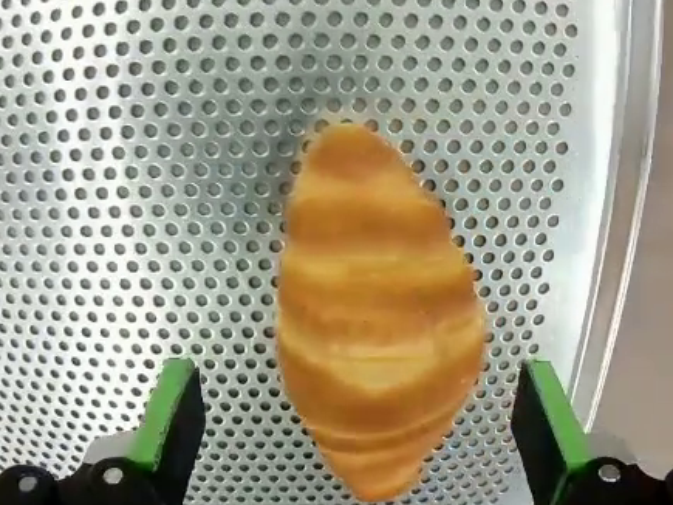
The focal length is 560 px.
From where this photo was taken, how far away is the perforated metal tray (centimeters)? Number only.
17.4
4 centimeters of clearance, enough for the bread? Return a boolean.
False
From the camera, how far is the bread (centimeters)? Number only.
15.5
